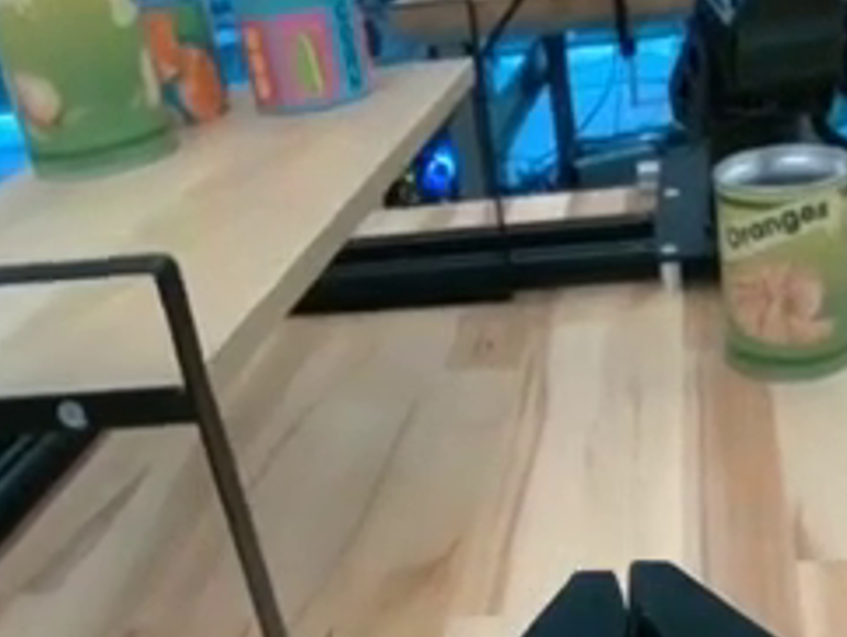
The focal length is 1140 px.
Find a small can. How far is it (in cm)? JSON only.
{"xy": [785, 183], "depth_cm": 52.4}
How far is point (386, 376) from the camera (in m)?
0.625
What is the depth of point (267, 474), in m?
0.547
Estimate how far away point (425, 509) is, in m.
0.502
